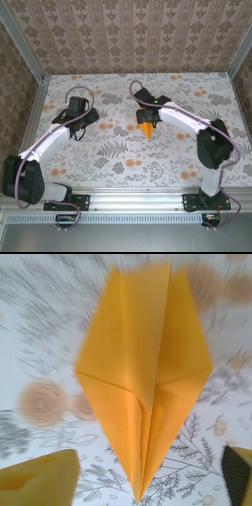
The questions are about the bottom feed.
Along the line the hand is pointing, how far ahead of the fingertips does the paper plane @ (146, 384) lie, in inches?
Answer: About 3 in along the axis.
